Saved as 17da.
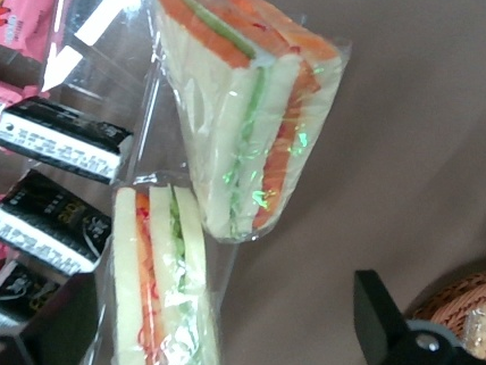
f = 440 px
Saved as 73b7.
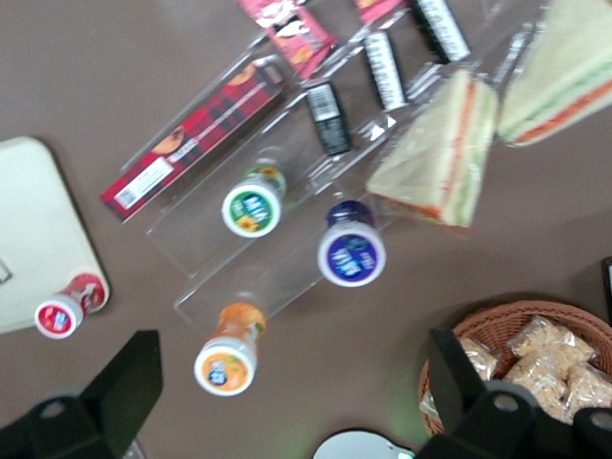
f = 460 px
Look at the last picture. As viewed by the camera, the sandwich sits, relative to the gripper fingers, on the right.
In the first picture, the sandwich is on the left.
